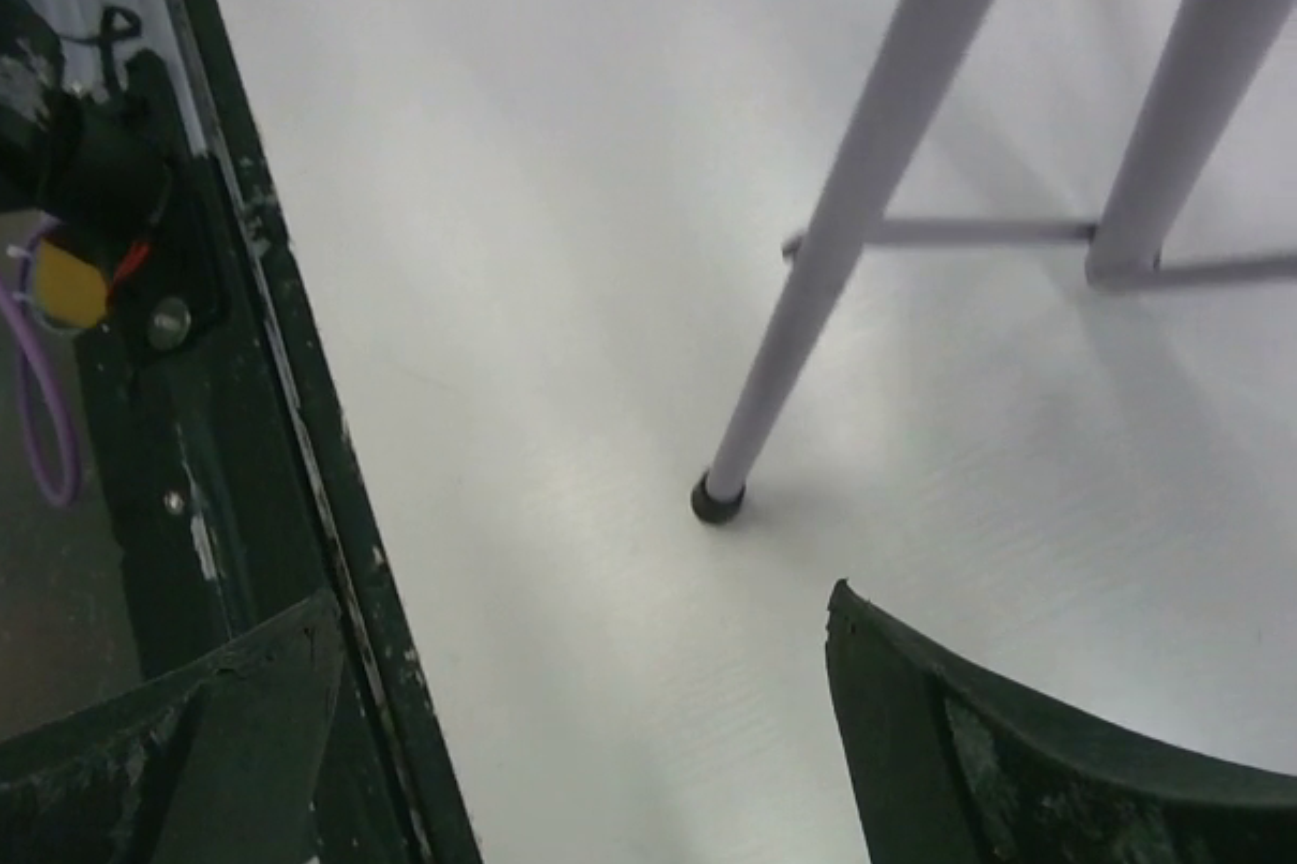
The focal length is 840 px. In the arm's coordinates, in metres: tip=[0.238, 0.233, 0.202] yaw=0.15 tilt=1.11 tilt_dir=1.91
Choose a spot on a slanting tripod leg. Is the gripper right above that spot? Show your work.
Slanting tripod leg: at (937, 18)
Going straight down, the gripper lands at: (774, 646)
Gap right in the picture ≈ 0.066 m
Gap up in the picture ≈ 0.089 m
Picture right, in the arm's axes = (cos(yaw), sin(yaw)) = (cos(0.15), sin(0.15)) = (0.989, 0.149)
Picture up, in the arm's axes = (-sin(yaw), cos(yaw)) = (-0.149, 0.989)
Move = gap right × picture right + gap up × picture up = 0.066 × (0.989, 0.149) + 0.089 × (-0.149, 0.989) = (0.052, 0.098) m
Target = tip + move = (0.238, 0.233) + (0.052, 0.098) = (0.290, 0.331) m
Length of the move = √(0.052² + 0.098²) = 0.111 m
Lined up (within 0.02 m)? 0.111 ≥ 0.02, so no
